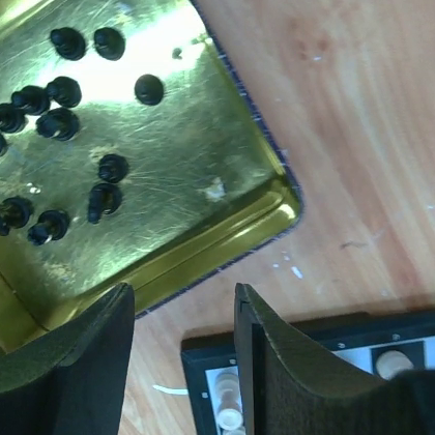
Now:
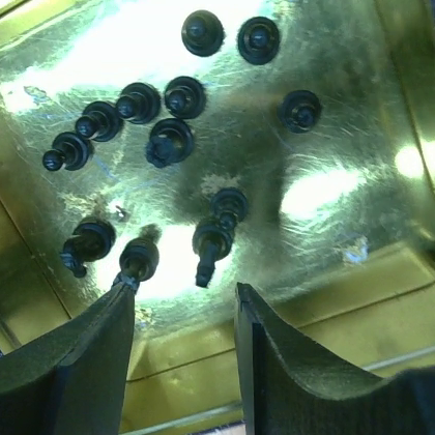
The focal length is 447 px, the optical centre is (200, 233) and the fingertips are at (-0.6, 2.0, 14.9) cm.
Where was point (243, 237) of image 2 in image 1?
[128, 191]
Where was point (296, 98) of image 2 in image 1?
[144, 81]
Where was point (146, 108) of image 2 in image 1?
[37, 102]
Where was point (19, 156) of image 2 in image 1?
out of view
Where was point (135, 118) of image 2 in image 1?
[28, 107]
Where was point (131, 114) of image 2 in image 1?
[23, 103]
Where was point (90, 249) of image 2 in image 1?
[13, 216]
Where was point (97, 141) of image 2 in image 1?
[6, 132]
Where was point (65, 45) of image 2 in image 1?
out of view
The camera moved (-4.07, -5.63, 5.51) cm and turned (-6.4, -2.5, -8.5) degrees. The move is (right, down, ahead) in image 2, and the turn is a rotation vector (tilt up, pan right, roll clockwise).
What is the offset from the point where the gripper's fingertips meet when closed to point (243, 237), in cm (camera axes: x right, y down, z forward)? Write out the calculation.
Match in image 1: (128, 191)
Lens distortion: small
Without the rotation = (128, 191) rotated by (6.4, 2.5, 8.5) degrees = (158, 132)
Shift in y = 132 - 237 = -105 px
Pixels from centre = 132 - 233 = -101 px
Depth = (focal length * move down - pixels from centre * move ahead) / shift = (447 * (-5.63) - (-101) * 5.51) / (-105) = (-2516.61 - (-556.51)) / (-105) = -1960.1 / (-105) = 18.7 cm
Right of the camera = (x - centre x) * depth / focal length = (243 - 200) * 18.7 / 447 = 1.8 cm
Down from the camera = (y - centre y) * depth / focal length = (237 - 233) * 18.7 / 447 = 0.2 cm
From the fingertips = (right, down, depth) - fingertips = (1.8, 0.2, 18.7) - (-0.6, 2.0, 14.9) = (2.4, -1.8, 3.8) cm
Would closing now pinch that exact spot? no
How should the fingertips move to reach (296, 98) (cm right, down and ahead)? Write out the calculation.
Match in image 1: (144, 81)
Lens distortion: small
Without the rotation = (144, 81) rotated by (6.4, 2.5, 8.5) degrees = (189, 18)
Shift in x = 189 - 296 = -107 px
Pixels from centre = 189 - 200 = -11 px
Depth = (focal length * move right - pixels from centre * move ahead) / shift = (447 * (-4.07) - (-11) * 5.51) / (-107) = (-1819.29 - (-60.61)) / (-107) = -1758.68 / (-107) = 16.4 cm
Right of the camera = (x - centre x) * depth / focal length = (296 - 200) * 16.4 / 447 = 3.5 cm
Down from the camera = (y - centre y) * depth / focal length = (98 - 233) * 16.4 / 447 = -5.0 cm
From the fingertips = (right, down, depth) - fingertips = (3.5, -5.0, 16.4) - (-0.6, 2.0, 14.9) = (4.1, -7.0, 1.5) cm
Would closing now pinch that exact spot? no
